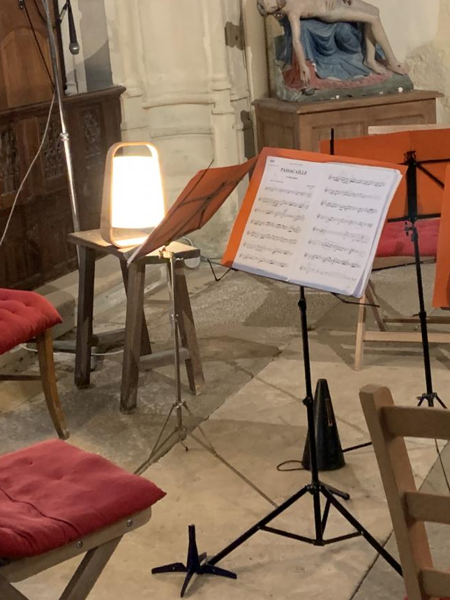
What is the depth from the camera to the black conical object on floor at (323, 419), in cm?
339.3
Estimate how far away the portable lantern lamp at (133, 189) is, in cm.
420.3
